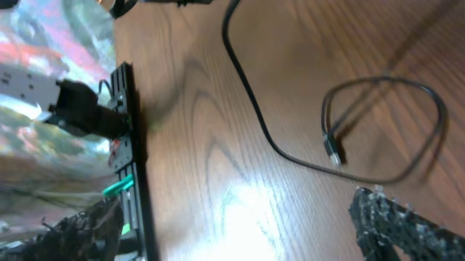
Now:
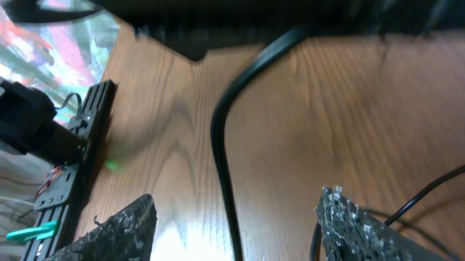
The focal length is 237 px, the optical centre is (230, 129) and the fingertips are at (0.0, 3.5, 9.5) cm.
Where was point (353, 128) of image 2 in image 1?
[338, 24]
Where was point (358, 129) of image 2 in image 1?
[342, 23]
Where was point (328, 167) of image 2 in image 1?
[323, 62]
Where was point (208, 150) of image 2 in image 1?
[224, 86]
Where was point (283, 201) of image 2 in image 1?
[293, 99]
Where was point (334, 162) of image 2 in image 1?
[327, 56]
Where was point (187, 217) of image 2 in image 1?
[225, 138]
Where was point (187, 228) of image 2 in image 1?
[227, 144]
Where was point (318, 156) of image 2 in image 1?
[313, 56]
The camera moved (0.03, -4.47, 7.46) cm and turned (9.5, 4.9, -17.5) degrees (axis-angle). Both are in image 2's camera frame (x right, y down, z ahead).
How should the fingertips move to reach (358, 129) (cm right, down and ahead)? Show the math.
Same point in image 1: (342, 23)
Lens distortion: small
With the camera's turn undone = (342, 23) rotated by (-9.5, -4.9, 17.5) degrees = (332, 101)
Parallax in y = 101 − 129 = -28 px
Pixels from centre = 101 − 129 = -28 px
Depth = (focal length × move down − pixels from centre × move ahead) ÷ parallax = (237 × (-4.47) − (-28) × 7.46) ÷ (-28) = (-1059.39 − (-208.88)) ÷ (-28) = -850.51 ÷ (-28) = 30.4 cm
Right of the camera ≈ 16.6 cm
Down from the camera ≈ 0.0 cm
Offset = (right, down, depth) − fingertips = (16.6, 0.0, 30.4) − (0.0, 3.5, 9.5) = (16.6, -3.5, 20.9) cm
Between the fingers? no
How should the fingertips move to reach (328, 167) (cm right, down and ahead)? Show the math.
Same point in image 1: (323, 62)
Lens distortion: small
With the camera's turn undone = (323, 62) rotated by (-9.5, -4.9, 17.5) degrees = (308, 130)
Parallax in y = 130 − 167 = -37 px
Pixels from centre = 130 − 129 = 1 px
Depth = (focal length × move down − pixels from centre × move ahead) ÷ parallax = (237 × (-4.47) − 1 × 7.46) ÷ (-37) = (-1059.39 − 7.46) ÷ (-37) = -1066.85 ÷ (-37) = 28.8 cm
Right of the camera ≈ 12.1 cm
Down from the camera ≈ 4.7 cm
Offset = (right, down, depth) − fingertips = (12.1, 4.7, 28.8) − (0.0, 3.5, 9.5) = (12.1, 1.2, 19.3) cm
Between the fingers? no
